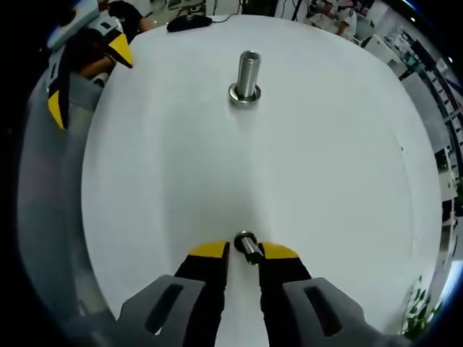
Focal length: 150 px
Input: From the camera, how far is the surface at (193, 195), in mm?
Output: 139 mm
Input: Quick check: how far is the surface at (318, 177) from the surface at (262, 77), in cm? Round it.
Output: 15 cm
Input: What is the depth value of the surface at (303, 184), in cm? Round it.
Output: 15 cm
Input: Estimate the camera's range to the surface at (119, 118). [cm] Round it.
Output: 15 cm
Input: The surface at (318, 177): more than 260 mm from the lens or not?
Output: nope
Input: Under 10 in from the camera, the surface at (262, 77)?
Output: yep
